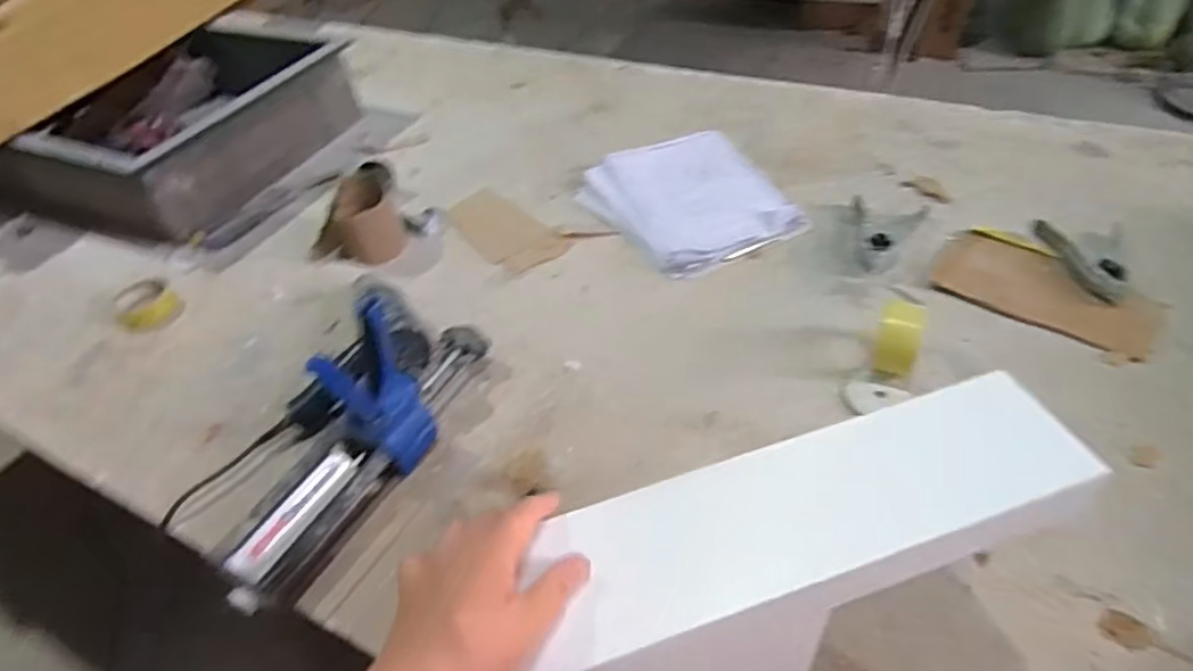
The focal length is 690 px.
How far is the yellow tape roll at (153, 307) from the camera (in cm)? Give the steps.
Opposite edges: (114, 303), (184, 303)
Real size parallel to the image plane ≈ 10.7 cm
Size in pixels = 184 − 114 = 70 px
Depth = focal length × real size / size in pixels = 690 × 10.7 / 70 = 105.5 cm
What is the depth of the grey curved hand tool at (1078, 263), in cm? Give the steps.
Opposite edges: (1031, 231), (1125, 286)
Real size parallel to the image plane ≈ 14.6 cm
Size in pixels = √((1125 − 1031)² + (286 − 231)²) = 109 px
Depth = focal length × real size / size in pixels = 690 × 14.6 / 109 = 92.4 cm
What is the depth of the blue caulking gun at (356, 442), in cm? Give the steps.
Opposite edges: (397, 311), (229, 597)
Real size parallel to the image plane ≈ 35.6 cm
Size in pixels = √((397 − 229)² + (597 − 311)²) = 332 px
Depth = focal length × real size / size in pixels = 690 × 35.6 / 332 = 74.0 cm
